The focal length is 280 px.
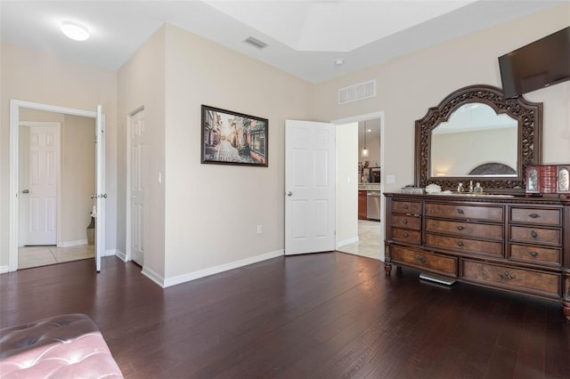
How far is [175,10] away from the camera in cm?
276

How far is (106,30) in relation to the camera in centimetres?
313

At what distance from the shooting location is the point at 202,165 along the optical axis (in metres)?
3.32

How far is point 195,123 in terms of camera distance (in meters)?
3.24

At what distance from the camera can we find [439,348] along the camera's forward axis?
6.21 feet

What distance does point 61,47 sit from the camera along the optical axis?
139 inches

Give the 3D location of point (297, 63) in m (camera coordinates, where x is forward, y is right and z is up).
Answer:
(4.03, 0.18, 1.84)

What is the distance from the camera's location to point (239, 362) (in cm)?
174

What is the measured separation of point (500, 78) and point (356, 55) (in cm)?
166

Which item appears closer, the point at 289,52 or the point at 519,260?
the point at 519,260

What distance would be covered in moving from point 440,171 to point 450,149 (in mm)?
286

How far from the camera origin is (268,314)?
7.79 ft

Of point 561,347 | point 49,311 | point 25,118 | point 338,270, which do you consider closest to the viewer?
point 561,347

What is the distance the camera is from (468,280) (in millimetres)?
2727

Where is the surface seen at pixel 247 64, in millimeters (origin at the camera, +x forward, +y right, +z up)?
(3795, -521, 1722)

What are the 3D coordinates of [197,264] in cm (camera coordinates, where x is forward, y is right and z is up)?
(328, -104, -89)

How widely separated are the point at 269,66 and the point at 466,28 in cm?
247

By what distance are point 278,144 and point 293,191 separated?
0.77 metres

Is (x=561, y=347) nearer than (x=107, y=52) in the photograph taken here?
Yes

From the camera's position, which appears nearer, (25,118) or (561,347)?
(561,347)

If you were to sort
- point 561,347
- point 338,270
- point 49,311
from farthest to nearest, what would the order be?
1. point 338,270
2. point 49,311
3. point 561,347

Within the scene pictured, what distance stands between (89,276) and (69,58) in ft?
9.82

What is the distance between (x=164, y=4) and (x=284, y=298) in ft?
10.1
